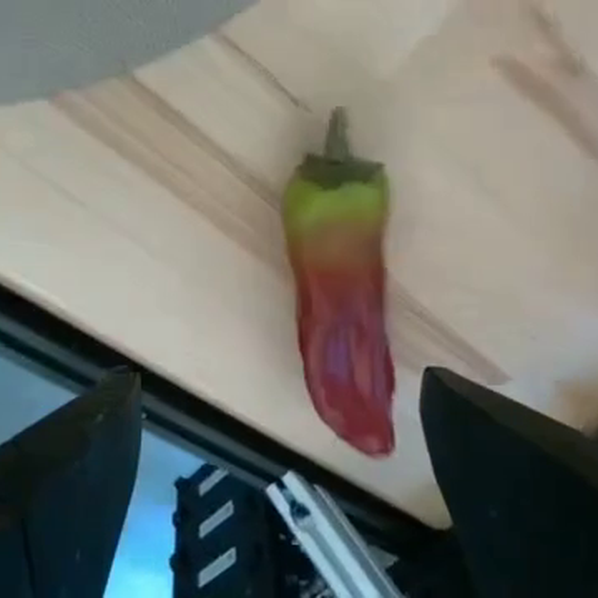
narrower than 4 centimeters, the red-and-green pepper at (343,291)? yes
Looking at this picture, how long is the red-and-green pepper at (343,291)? 12.2 centimeters
